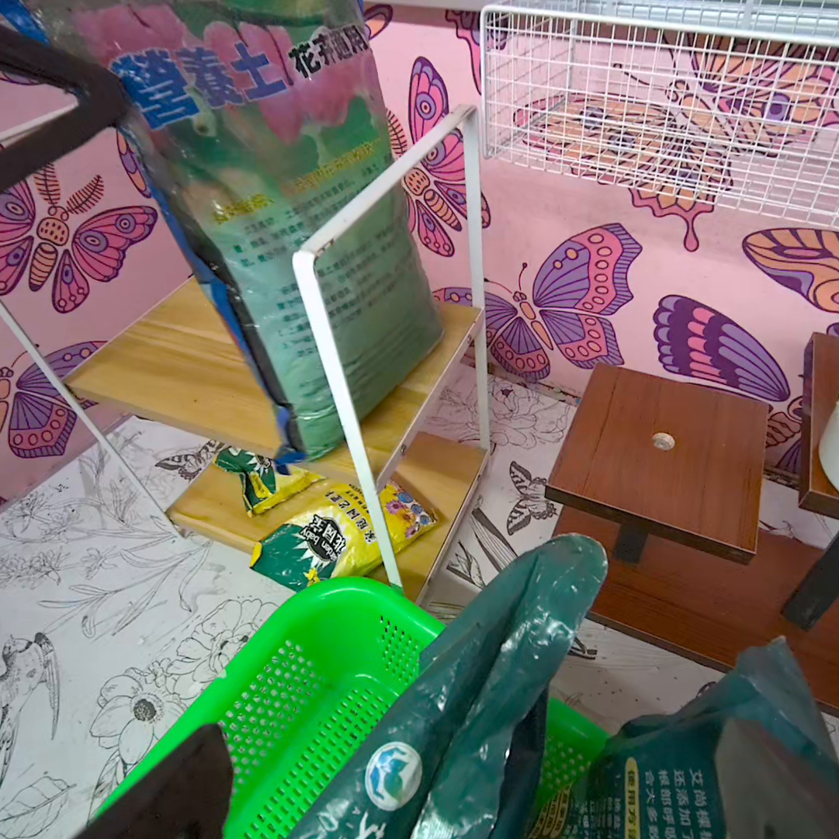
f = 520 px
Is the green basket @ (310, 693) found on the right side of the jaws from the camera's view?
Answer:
no
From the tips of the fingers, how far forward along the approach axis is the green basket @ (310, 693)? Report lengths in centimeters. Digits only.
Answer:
25.0
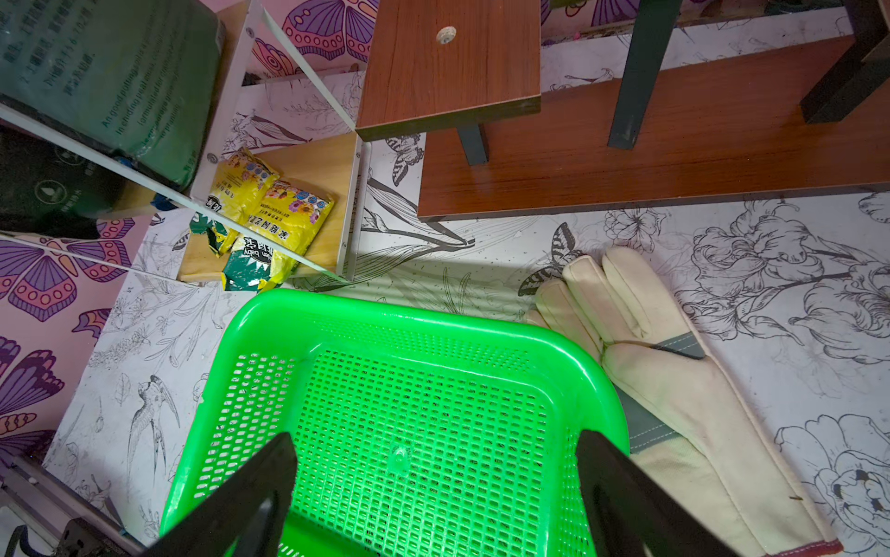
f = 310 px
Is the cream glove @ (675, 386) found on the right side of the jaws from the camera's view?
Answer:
yes
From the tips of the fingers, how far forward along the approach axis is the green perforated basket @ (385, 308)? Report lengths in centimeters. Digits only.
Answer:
16.9
